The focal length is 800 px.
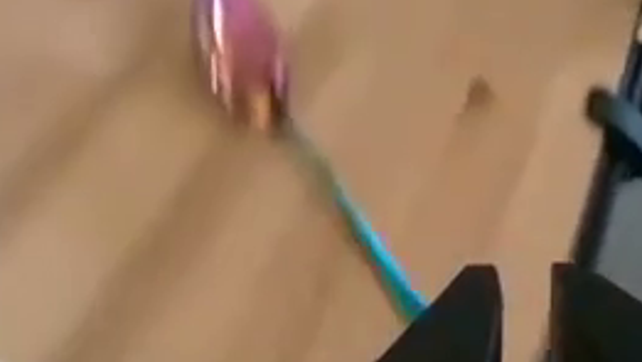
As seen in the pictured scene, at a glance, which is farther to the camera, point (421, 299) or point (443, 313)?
point (421, 299)

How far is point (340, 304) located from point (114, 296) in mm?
93

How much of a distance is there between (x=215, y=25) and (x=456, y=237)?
0.151m

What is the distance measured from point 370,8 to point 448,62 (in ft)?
0.175

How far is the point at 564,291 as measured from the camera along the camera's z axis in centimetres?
9.6

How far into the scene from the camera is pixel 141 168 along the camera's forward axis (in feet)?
1.086

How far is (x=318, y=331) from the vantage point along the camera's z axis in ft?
1.103

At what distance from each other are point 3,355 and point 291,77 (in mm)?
173

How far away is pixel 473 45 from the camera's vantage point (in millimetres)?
455

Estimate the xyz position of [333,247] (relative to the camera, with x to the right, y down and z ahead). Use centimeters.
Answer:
(0.7, 2.9, 35.6)

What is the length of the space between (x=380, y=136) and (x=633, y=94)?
0.713 feet

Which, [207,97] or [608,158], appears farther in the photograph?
[608,158]

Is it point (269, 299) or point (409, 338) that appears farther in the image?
point (269, 299)

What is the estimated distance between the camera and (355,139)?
15.21 inches

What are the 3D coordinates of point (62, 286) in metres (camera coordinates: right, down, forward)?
(-0.089, 0.037, 0.299)

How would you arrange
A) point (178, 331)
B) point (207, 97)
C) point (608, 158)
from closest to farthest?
point (178, 331) < point (207, 97) < point (608, 158)

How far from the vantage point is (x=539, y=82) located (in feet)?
1.542

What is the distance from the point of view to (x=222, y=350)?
1.031 ft

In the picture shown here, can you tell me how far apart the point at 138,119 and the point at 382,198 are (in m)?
0.114

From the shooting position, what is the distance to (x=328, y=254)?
353mm

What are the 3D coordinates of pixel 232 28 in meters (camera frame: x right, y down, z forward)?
(-0.039, -0.070, 0.377)

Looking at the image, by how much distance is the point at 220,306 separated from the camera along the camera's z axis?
0.322 m

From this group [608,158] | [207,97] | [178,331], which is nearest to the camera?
[178,331]
